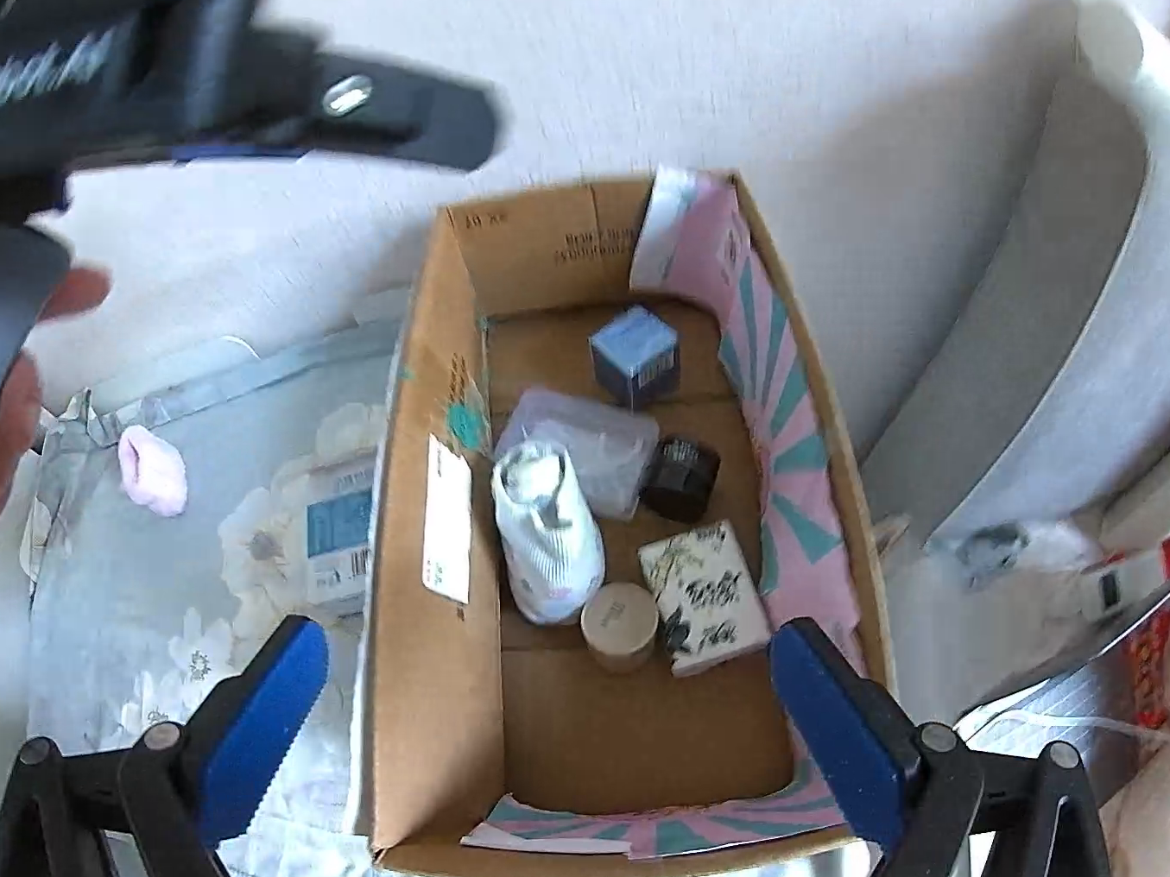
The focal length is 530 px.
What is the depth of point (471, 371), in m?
0.28
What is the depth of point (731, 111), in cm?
22.5
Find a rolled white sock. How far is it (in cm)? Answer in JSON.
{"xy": [545, 533], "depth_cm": 20.8}
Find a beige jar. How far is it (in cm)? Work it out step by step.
Location: (620, 627)
Opposite edges: (580, 627), (657, 627)
Size in pixels = 657 - 580 = 77 px
Actual size ≈ 3.2 cm
Depth = focal length · actual size / size in pixels = 530 · 3.2 / 77 = 22.0 cm
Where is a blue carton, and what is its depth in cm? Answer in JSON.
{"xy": [635, 359], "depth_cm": 26.9}
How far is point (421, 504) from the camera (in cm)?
20.2
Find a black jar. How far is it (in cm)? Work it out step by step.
Location: (683, 477)
Opposite edges: (666, 518), (691, 441)
Size in pixels = √((691 - 666)² + (518 - 441)²) = 81 px
Actual size ≈ 3.9 cm
Depth = focal length · actual size / size in pixels = 530 · 3.9 / 81 = 25.5 cm
